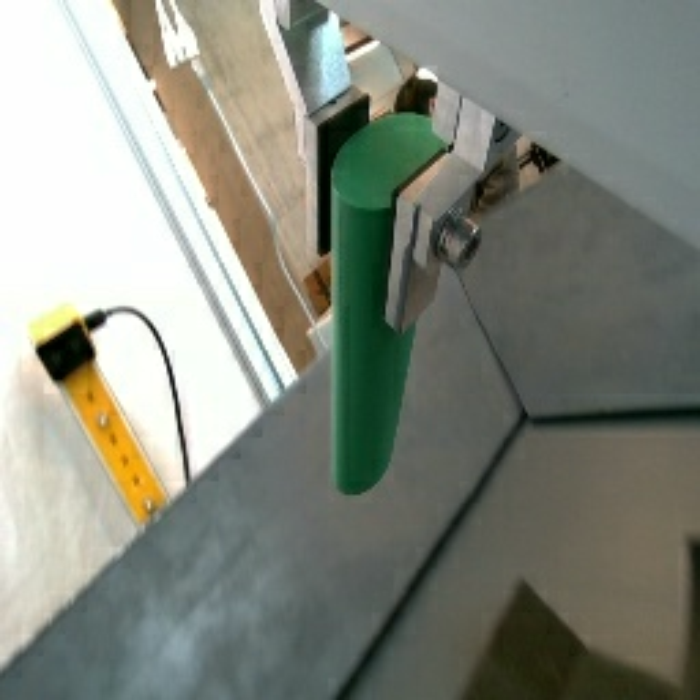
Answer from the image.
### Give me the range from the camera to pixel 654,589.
It's 24.0 centimeters away.

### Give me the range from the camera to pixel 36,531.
It's 42.3 centimeters away.

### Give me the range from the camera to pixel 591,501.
It's 31.3 centimeters away.

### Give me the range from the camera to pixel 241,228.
It's 261.2 centimeters away.

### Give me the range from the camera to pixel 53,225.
It's 46.6 centimeters away.

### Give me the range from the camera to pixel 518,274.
It's 48.2 centimeters away.

